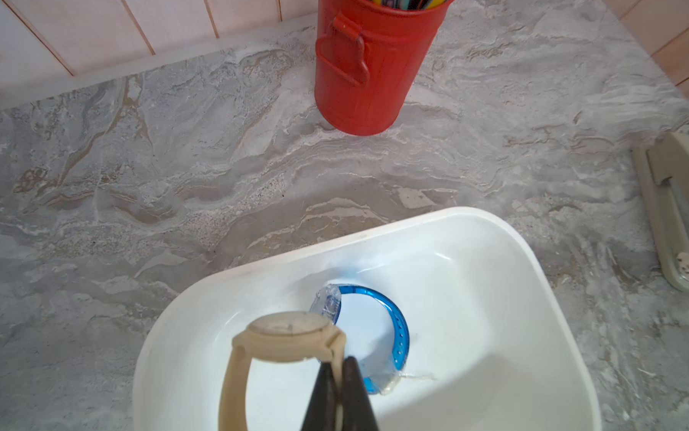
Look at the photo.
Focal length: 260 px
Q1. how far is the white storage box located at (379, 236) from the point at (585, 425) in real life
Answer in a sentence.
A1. From the point at (585, 425) to the white storage box located at (379, 236) it is 159 mm.

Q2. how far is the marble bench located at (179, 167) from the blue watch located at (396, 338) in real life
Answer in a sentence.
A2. From the blue watch located at (396, 338) to the marble bench located at (179, 167) it is 220 mm.

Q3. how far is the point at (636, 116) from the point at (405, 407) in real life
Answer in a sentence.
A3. From the point at (405, 407) to the point at (636, 116) it is 416 mm.

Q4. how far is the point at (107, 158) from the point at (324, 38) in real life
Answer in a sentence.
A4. From the point at (324, 38) to the point at (107, 158) it is 201 mm.

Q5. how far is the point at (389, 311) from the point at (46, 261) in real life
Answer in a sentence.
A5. From the point at (46, 261) to the point at (389, 311) it is 256 mm.

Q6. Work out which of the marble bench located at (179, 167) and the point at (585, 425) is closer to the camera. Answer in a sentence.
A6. Comparing the marble bench located at (179, 167) and the point at (585, 425), the smaller distance from the camera belongs to the point at (585, 425).

